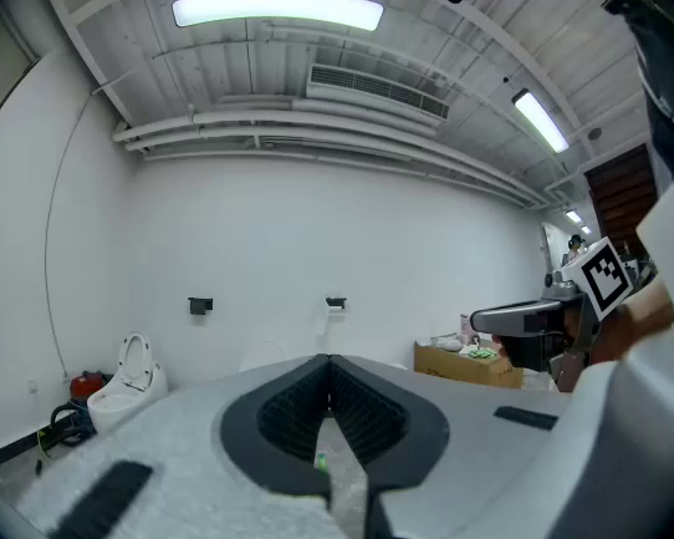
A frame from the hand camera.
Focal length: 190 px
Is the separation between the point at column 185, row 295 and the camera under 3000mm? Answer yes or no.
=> yes
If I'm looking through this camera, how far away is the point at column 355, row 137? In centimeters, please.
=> 155.6cm
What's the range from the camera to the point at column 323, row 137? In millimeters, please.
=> 1535mm
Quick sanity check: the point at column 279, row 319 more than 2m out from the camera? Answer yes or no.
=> no
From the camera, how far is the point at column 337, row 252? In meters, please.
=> 1.749m
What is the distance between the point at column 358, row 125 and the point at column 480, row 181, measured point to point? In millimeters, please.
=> 2178mm
